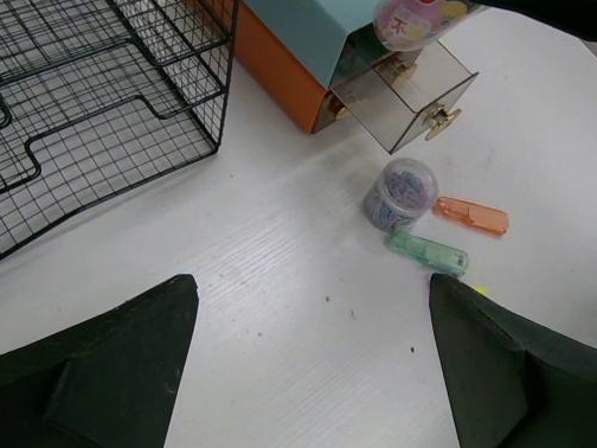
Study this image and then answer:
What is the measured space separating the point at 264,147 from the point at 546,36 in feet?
1.55

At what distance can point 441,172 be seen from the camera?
516 mm

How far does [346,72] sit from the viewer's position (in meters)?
0.41

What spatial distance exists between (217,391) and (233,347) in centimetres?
3.8

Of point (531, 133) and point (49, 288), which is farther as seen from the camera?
point (531, 133)

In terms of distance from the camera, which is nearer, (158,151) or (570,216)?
(158,151)

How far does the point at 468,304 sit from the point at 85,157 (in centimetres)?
41.9

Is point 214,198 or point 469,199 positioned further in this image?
point 469,199

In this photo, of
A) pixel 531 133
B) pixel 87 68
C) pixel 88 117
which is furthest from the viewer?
pixel 531 133

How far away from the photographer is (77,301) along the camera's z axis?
39.0cm

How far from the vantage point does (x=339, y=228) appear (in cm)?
46.3

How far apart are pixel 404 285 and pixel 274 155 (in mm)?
186

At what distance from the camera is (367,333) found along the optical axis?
1.392ft

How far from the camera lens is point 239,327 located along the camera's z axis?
1.331 feet

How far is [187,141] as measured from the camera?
46.7 cm

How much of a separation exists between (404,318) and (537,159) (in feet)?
0.92

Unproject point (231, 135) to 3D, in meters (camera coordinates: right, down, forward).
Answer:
(-0.068, -0.090, 0.482)

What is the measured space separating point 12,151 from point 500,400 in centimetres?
46.6

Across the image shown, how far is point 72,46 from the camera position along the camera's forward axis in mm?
489

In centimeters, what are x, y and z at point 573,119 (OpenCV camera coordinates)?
(36.8, -14.0, 59.6)

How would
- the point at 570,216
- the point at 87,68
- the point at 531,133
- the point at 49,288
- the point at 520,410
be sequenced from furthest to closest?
the point at 531,133
the point at 570,216
the point at 87,68
the point at 49,288
the point at 520,410

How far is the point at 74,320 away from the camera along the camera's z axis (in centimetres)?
38.4

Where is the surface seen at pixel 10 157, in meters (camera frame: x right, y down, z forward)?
(-0.258, -0.060, 0.430)
